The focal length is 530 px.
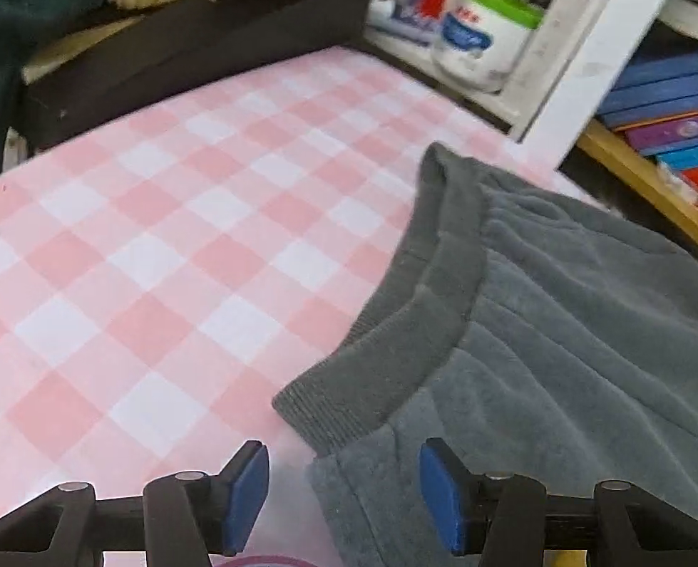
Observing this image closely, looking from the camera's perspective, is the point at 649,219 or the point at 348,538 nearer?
the point at 348,538

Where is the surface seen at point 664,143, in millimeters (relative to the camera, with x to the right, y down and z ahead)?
(315, -147, 459)

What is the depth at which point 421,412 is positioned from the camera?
0.191 m

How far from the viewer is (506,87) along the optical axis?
20.09 inches

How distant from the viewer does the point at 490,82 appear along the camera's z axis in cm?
50.4

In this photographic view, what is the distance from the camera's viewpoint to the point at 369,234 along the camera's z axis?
28.5 centimetres

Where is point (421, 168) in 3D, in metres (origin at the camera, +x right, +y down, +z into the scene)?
(0.047, -0.075, 0.342)

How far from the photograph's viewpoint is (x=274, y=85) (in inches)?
14.51

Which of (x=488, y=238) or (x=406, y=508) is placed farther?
(x=488, y=238)

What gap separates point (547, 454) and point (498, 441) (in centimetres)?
2.0

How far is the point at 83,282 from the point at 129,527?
14.0cm

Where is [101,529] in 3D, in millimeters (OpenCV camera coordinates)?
(-45, 43, 81)

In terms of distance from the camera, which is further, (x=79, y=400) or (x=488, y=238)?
(x=488, y=238)

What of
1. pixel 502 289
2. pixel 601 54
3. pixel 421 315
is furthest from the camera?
pixel 601 54

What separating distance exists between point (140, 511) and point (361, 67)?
1.425ft

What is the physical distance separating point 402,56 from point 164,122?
0.327 meters

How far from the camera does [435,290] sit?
249 mm

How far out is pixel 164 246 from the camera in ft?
0.748

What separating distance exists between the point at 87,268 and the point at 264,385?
9.0cm

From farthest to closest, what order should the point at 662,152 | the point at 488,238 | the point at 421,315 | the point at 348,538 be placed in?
the point at 662,152 > the point at 488,238 > the point at 421,315 > the point at 348,538

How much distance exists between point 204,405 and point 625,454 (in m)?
0.166

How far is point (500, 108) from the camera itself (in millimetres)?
517

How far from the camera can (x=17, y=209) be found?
211 millimetres
